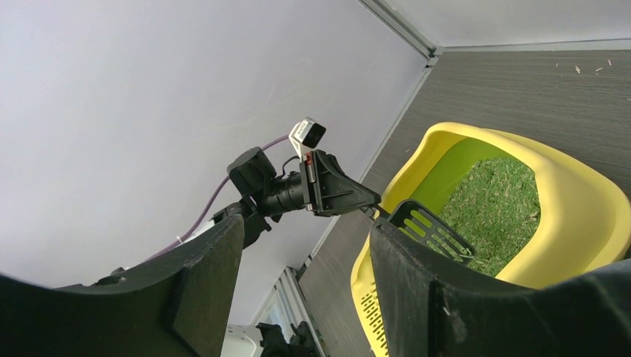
How close are the fingertips to the shallow yellow plastic litter box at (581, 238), distance-wise in mm? -> That's about 295 mm.
